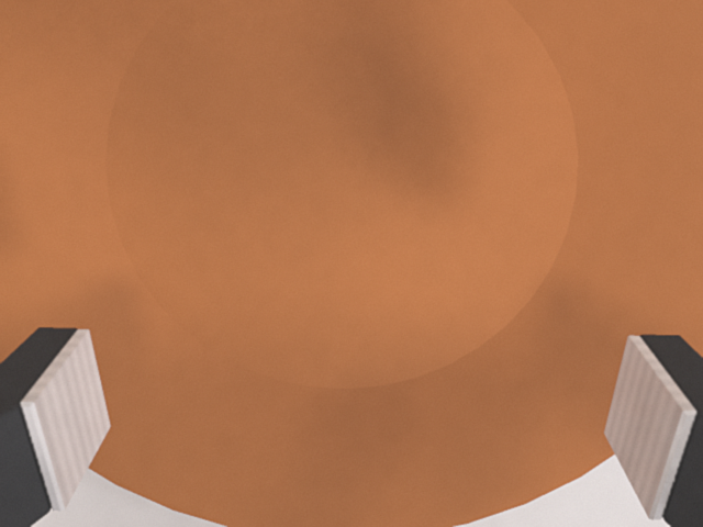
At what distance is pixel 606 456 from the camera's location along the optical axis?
6.35 inches

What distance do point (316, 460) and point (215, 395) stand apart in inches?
1.35

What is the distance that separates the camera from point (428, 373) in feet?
0.551

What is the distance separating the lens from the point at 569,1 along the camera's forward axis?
4.86 inches

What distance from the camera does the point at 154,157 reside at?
141 mm

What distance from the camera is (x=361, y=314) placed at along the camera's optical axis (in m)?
0.159

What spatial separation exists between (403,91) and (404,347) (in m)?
0.068

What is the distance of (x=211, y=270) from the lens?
0.153 meters

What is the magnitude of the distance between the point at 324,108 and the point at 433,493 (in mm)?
111

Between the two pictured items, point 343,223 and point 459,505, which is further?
point 459,505

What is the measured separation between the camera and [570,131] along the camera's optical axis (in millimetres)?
139

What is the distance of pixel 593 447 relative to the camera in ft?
0.529

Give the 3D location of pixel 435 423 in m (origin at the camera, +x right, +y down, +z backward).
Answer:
(0.024, 0.045, -0.169)

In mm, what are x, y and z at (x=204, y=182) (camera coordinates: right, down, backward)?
(-35, -19, -143)

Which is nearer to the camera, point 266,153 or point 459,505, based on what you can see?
point 266,153

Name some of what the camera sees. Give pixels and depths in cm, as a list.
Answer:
- plate (352, 238): 15.0 cm

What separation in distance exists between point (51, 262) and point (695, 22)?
15.2 centimetres
